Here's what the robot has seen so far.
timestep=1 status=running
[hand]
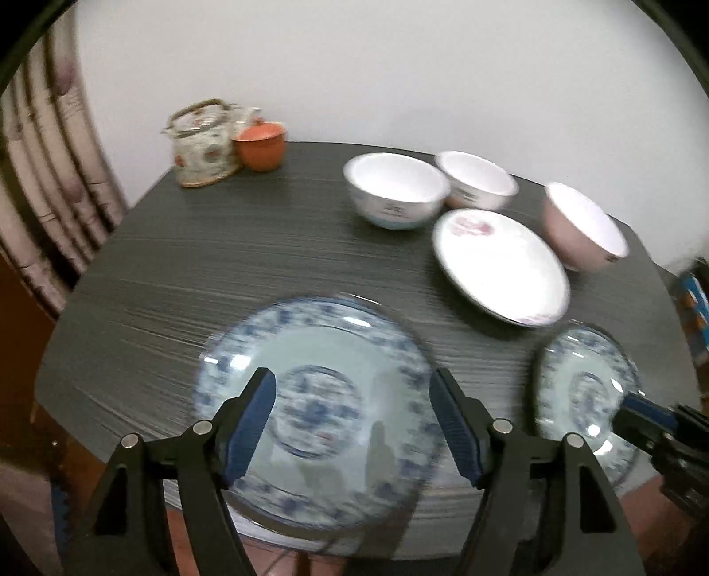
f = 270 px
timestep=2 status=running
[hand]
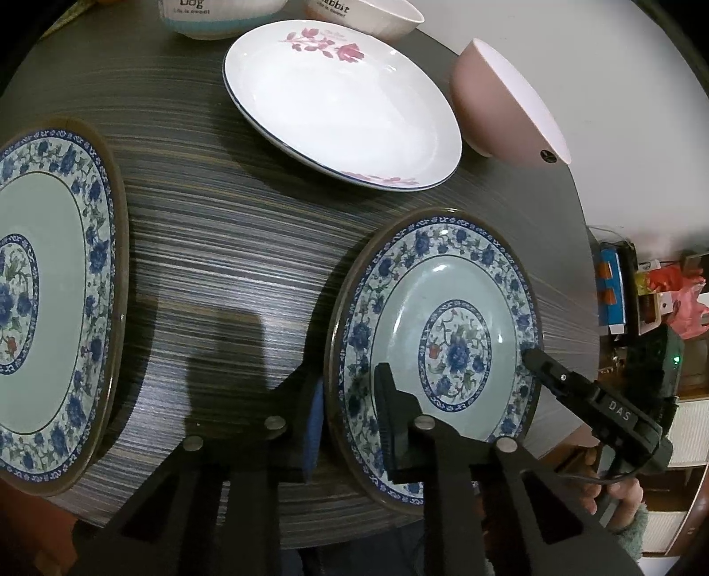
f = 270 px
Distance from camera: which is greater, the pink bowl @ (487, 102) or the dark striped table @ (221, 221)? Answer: pink bowl
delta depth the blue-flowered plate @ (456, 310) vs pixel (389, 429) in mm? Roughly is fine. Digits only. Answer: 88
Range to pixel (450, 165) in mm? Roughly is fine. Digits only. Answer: 154
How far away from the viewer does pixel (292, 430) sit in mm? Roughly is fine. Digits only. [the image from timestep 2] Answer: 75
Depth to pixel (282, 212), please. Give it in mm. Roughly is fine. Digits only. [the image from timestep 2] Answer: 132
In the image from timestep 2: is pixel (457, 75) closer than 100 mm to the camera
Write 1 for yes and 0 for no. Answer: 0
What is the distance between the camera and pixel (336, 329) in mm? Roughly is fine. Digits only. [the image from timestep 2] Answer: 117
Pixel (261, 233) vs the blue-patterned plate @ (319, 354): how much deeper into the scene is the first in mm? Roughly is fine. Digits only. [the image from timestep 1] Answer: 94
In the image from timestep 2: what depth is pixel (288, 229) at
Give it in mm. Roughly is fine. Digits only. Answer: 132
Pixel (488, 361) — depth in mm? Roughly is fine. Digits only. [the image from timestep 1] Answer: 228
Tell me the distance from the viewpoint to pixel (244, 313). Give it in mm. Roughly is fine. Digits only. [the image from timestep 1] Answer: 244
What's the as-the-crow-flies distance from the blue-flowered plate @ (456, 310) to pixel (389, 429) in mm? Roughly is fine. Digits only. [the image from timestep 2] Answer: 110
